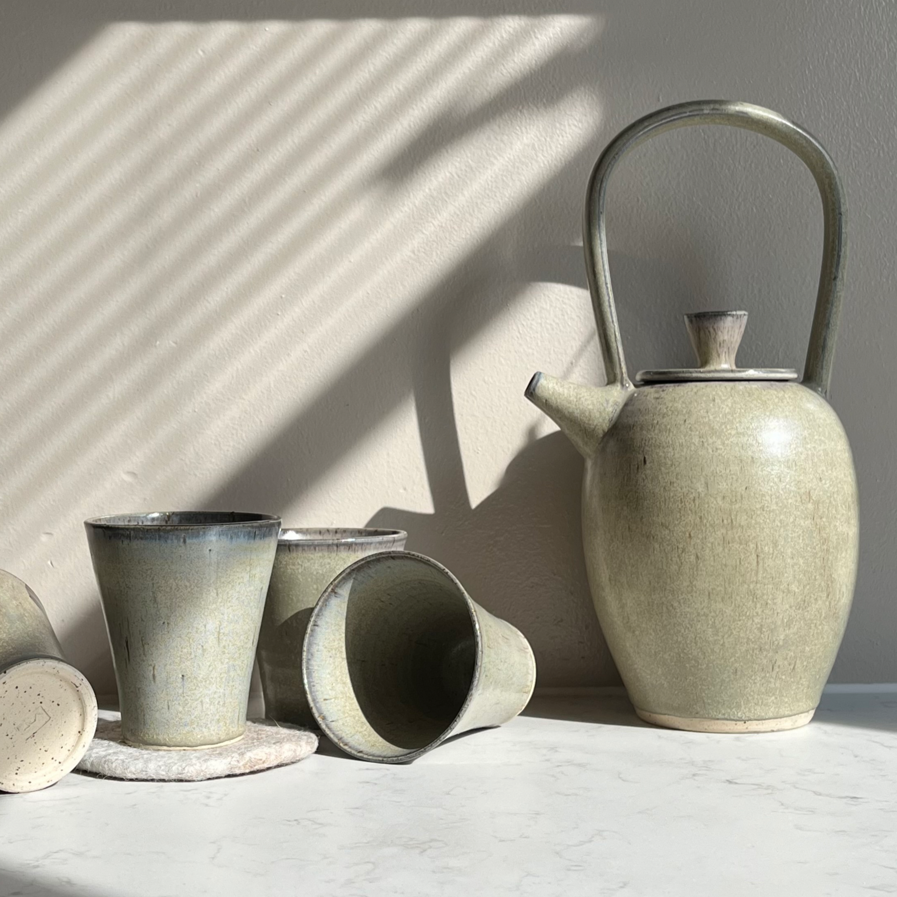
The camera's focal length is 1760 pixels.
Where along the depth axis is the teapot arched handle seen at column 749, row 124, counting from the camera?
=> 79.3 cm
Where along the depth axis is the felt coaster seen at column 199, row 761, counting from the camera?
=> 71.1 cm
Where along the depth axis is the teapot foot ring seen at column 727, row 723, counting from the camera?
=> 76.4 cm
